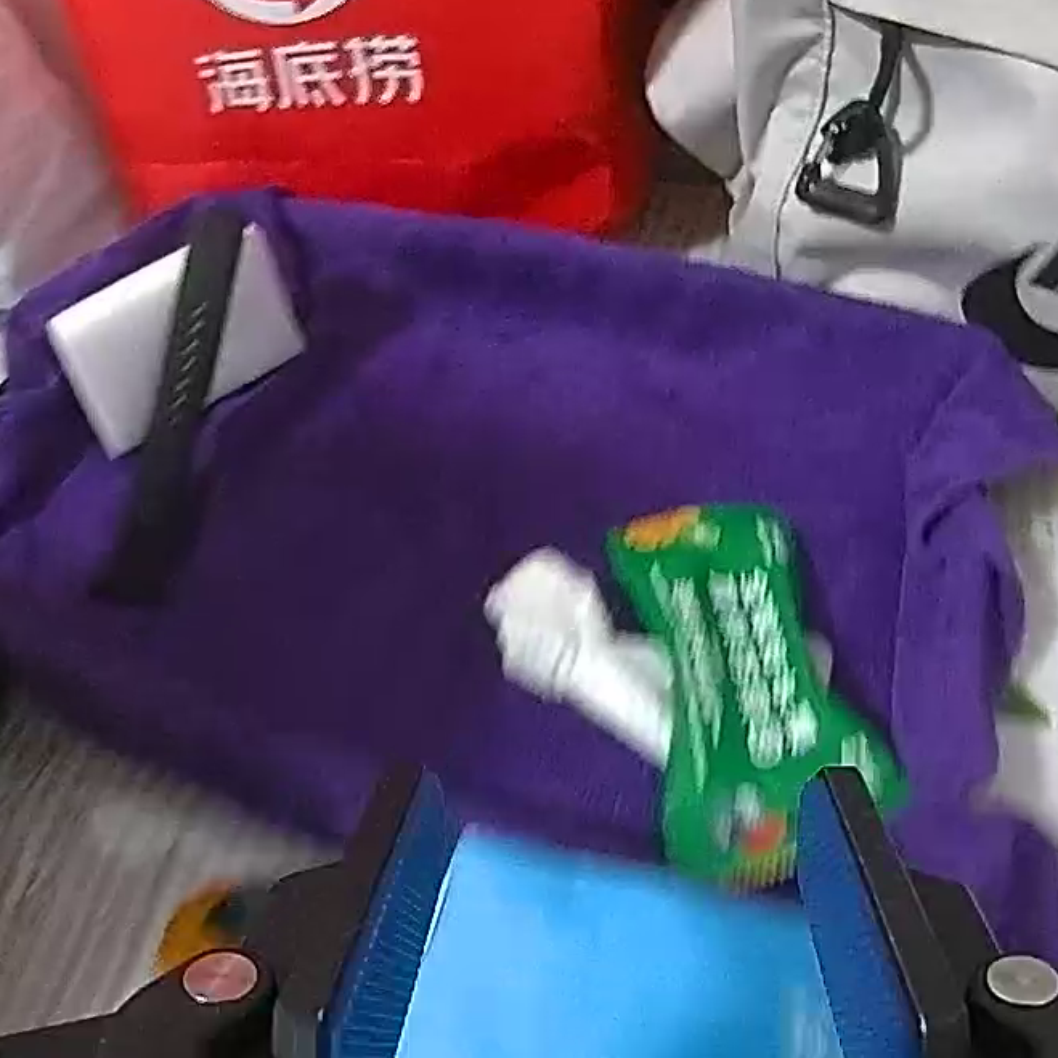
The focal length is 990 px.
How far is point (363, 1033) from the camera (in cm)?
7.4
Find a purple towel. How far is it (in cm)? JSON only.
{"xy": [474, 476], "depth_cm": 31.2}
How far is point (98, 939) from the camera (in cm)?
21.8
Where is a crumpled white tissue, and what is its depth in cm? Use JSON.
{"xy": [562, 644], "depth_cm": 25.0}
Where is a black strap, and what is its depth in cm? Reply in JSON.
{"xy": [177, 411], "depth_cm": 29.9}
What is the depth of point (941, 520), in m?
0.262
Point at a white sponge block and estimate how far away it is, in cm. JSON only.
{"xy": [121, 331], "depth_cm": 29.7}
